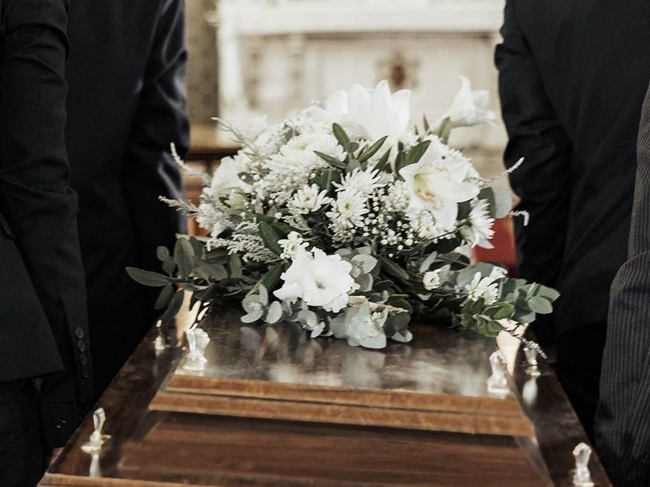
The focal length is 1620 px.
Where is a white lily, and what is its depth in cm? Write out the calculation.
Location: (372, 112)
Opposite edges: (324, 105), (408, 119)
Span in pixels = sqrt((408 - 324)**2 + (119 - 105)**2) = 85 px
Physical span ~ 12.0 cm
Depth = focal length * physical span / span in pixels = 1620 * 12.0 / 85 = 228.7 cm
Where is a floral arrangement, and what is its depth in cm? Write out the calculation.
Location: (353, 224)
Opposite edges: (129, 270), (506, 211)
Span in pixels = sqrt((506 - 129)**2 + (270 - 211)**2) = 382 px
Physical span ~ 51.6 cm
Depth = focal length * physical span / span in pixels = 1620 * 51.6 / 382 = 218.8 cm
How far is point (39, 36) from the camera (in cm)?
221.6
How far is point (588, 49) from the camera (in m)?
2.700
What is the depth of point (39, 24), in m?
2.212
